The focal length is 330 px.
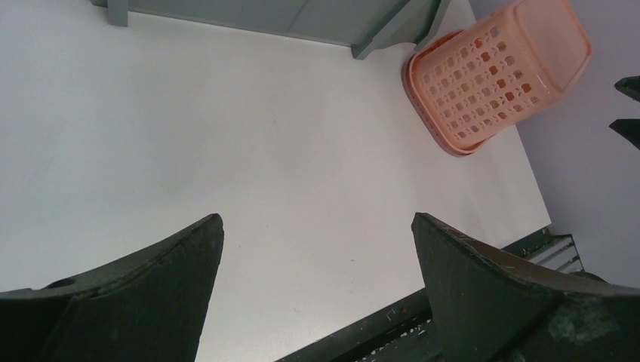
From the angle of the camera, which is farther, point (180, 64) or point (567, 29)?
point (567, 29)

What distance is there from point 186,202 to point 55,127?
12.9 cm

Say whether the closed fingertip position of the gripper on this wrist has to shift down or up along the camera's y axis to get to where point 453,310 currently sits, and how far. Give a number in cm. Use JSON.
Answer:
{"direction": "down", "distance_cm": 2.4}

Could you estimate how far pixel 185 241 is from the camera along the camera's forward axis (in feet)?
0.354

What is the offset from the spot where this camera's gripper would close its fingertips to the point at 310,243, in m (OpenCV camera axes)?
(-0.011, 0.054, 0.233)

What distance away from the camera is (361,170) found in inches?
17.74

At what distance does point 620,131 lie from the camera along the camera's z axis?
0.392 metres

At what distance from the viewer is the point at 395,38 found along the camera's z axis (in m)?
0.489

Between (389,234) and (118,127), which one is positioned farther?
(389,234)

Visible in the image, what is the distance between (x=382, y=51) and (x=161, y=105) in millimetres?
363

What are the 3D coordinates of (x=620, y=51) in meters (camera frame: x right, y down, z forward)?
(0.546, -0.239, 0.587)

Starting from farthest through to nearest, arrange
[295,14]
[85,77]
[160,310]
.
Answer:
[295,14]
[85,77]
[160,310]

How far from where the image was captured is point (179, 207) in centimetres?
32.0

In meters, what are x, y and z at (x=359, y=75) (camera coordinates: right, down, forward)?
(0.058, -0.164, 0.497)

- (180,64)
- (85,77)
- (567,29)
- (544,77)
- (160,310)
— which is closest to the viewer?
(160,310)

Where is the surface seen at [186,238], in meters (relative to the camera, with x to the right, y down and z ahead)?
(-0.046, 0.019, 0.110)

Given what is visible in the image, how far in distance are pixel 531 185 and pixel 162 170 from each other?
2.285ft

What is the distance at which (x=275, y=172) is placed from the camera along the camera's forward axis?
0.383 meters

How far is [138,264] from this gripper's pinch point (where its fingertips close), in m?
0.079

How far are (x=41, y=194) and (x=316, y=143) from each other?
28.2cm

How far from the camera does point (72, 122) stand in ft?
0.960

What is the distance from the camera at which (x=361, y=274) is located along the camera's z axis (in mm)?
407

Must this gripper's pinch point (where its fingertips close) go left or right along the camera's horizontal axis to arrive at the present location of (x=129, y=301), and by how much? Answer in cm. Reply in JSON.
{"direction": "left", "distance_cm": 4.4}

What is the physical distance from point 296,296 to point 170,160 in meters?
0.197

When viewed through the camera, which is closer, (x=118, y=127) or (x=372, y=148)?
(x=118, y=127)

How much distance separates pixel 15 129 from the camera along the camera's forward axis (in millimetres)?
271

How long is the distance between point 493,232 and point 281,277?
0.405 m
